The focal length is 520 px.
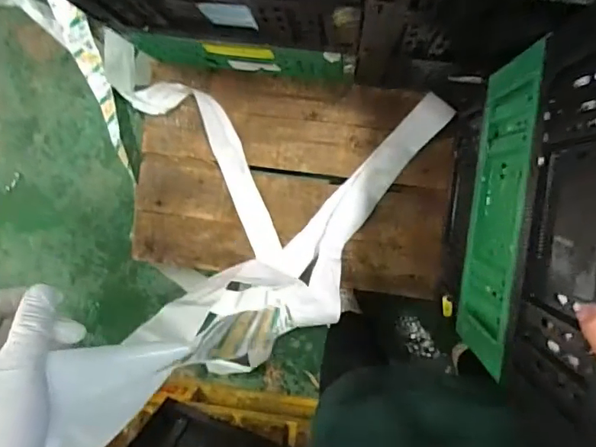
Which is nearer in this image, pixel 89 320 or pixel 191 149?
pixel 191 149

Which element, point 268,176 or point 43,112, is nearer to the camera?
point 268,176

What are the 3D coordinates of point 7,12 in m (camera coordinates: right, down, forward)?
(-0.684, -0.496, 1.215)

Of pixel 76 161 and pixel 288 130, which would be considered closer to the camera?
pixel 288 130

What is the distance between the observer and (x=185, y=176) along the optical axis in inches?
40.71

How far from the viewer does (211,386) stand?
47.51 inches

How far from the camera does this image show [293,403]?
117.8cm

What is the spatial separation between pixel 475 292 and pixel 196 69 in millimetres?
648

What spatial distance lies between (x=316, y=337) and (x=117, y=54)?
76.6 centimetres

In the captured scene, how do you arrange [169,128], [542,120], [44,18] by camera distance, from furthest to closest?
[44,18] > [169,128] > [542,120]

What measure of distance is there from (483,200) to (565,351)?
1.086 ft

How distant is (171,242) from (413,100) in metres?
0.558

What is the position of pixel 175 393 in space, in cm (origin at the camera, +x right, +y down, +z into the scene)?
(-27.6, 38.1, 116.0)

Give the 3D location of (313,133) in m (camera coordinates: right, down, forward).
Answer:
(0.030, -0.179, 1.020)

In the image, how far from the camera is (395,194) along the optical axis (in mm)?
1006

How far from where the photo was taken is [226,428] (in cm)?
104.6

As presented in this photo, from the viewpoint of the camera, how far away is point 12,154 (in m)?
1.241

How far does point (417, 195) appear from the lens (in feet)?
3.285

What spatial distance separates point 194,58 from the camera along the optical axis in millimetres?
945

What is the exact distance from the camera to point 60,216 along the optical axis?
120.7 cm

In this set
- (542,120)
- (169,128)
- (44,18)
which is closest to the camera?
(542,120)

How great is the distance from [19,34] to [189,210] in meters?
0.597

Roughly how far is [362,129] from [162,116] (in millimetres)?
393
